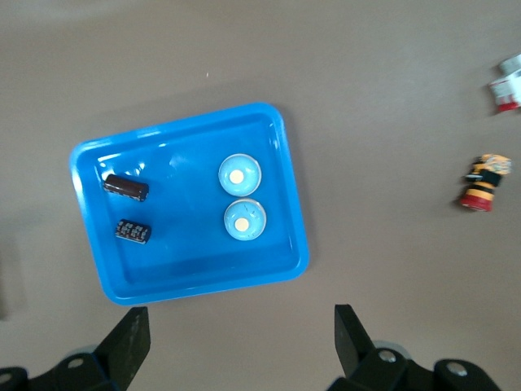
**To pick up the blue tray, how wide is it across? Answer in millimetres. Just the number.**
322

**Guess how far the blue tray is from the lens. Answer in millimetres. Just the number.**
508

